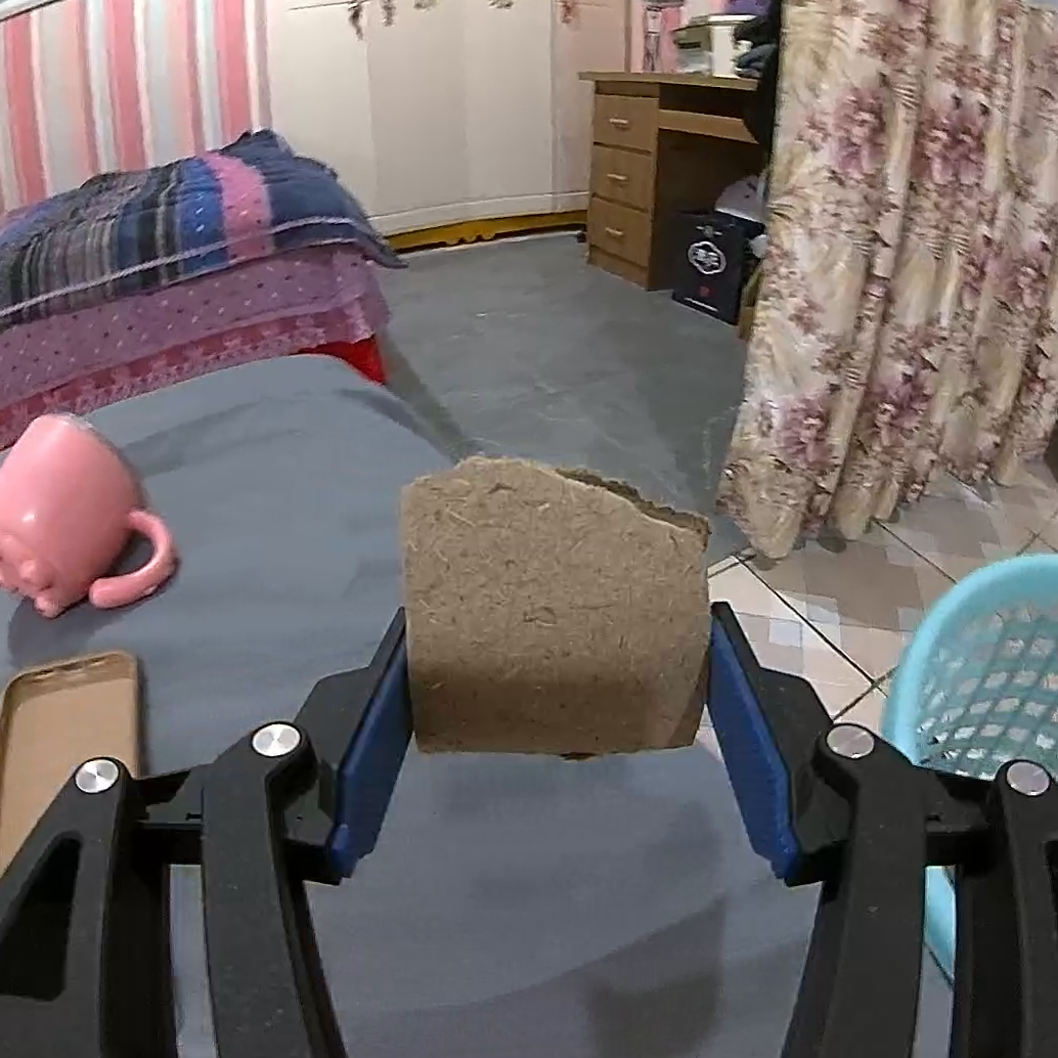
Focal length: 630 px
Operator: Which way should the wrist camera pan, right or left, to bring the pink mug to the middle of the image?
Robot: Left.
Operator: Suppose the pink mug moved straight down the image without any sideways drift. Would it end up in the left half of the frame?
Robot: Yes.
